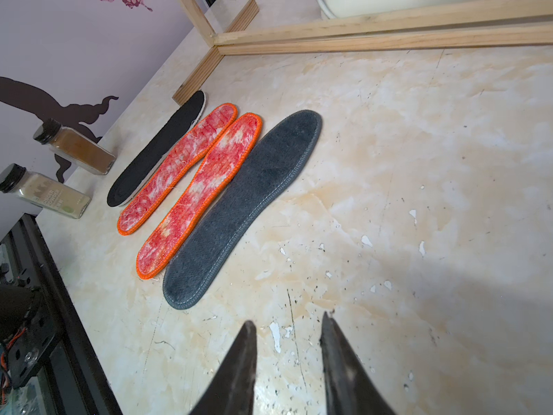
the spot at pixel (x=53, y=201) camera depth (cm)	40.5
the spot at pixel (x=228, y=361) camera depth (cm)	7.5
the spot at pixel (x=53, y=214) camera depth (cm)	49.7
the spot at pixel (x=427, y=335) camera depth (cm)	15.2
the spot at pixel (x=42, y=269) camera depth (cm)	41.6
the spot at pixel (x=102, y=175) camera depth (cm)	47.6
